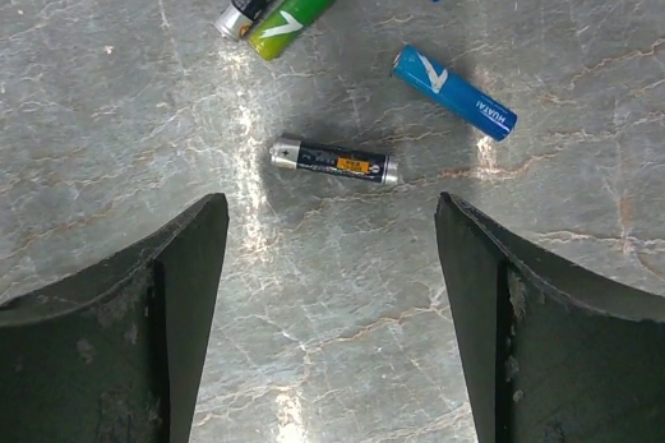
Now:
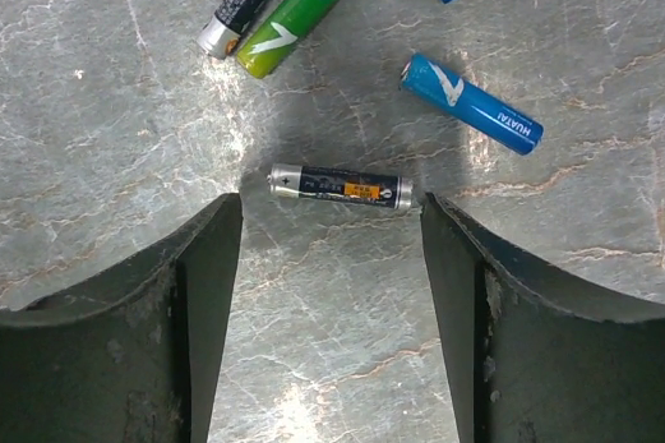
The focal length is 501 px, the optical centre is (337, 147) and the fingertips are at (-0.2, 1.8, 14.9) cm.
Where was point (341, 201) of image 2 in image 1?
[334, 174]
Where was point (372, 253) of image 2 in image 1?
[360, 225]
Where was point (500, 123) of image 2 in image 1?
[479, 110]
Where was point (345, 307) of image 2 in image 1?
[333, 273]
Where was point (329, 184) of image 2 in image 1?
[324, 158]
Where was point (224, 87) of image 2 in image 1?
[236, 67]
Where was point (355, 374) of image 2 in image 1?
[340, 337]
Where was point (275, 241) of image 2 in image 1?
[273, 210]
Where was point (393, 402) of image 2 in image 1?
[373, 366]
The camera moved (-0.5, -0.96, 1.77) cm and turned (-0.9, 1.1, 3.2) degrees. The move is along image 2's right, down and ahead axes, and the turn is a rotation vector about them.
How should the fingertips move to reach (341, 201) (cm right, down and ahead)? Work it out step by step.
Match in image 1: (334, 174)
Lens distortion: small
Without the rotation = (334, 174) rotated by (0.9, -1.1, -3.2) degrees = (326, 167)
Shift in y = 167 - 201 = -34 px
Pixels from centre = 167 - 147 = 20 px
Depth = (focal length × move down - pixels from centre × move ahead) / shift = (501 × (-0.96) - 20 × 1.77) / (-34) = (-480.96 - 35.4) / (-34) = -516.36 / (-34) = 15.2 cm
Right of the camera = (x - centre x) × depth / focal length = (341 - 337) × 15.2 / 501 = 0.1 cm
Down from the camera = (y - centre y) × depth / focal length = (201 - 147) × 15.2 / 501 = 1.6 cm
Offset = (right, down, depth) - fingertips = (0.1, 1.6, 15.2) - (-0.2, 1.8, 14.9) = (0.3, -0.2, 0.3) cm
Between the fingers? yes
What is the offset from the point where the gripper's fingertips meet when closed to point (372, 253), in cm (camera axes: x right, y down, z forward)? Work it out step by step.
Match in image 1: (360, 225)
Lens distortion: small
Without the rotation = (360, 225) rotated by (0.9, -1.1, -3.2) degrees = (354, 216)
Shift in y = 216 - 253 = -37 px
Pixels from centre = 216 - 147 = 69 px
Depth = (focal length × move down - pixels from centre × move ahead) / shift = (501 × (-0.96) - 69 × 1.77) / (-37) = (-480.96 - 122.13) / (-37) = -603.09 / (-37) = 16.3 cm
Right of the camera = (x - centre x) × depth / focal length = (372 - 337) × 16.3 / 501 = 1.1 cm
Down from the camera = (y - centre y) × depth / focal length = (253 - 147) × 16.3 / 501 = 3.4 cm
Offset = (right, down, depth) - fingertips = (1.1, 3.4, 16.3) - (-0.2, 1.8, 14.9) = (1.3, 1.6, 1.4) cm
Between the fingers? no
